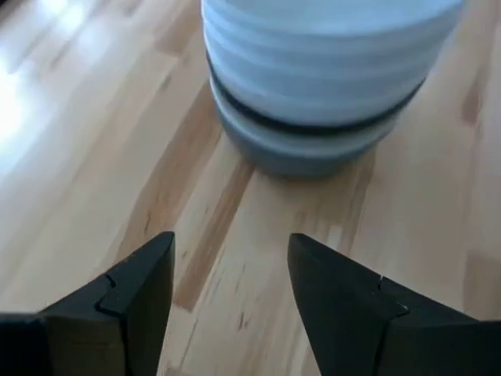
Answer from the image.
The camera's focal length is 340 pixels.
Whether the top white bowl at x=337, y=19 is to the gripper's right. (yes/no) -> yes
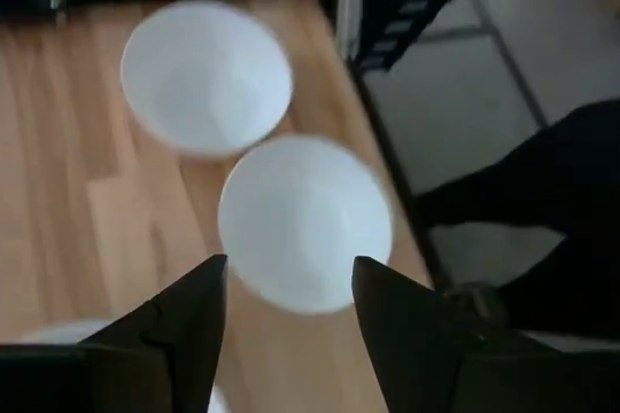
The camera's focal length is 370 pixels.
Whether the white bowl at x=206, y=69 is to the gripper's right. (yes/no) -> no
